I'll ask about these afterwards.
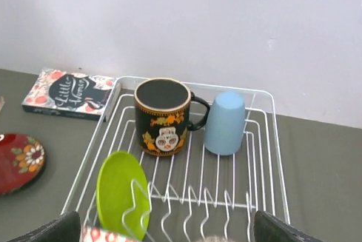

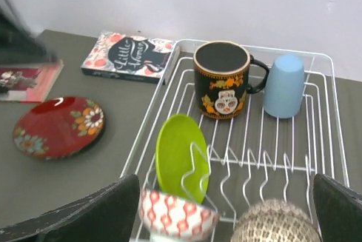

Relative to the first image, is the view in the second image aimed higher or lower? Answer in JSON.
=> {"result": "lower"}
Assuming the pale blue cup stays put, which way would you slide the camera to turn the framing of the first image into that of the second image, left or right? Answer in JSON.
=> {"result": "left"}
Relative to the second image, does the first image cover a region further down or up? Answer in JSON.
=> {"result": "up"}
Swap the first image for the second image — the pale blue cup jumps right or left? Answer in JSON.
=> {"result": "right"}
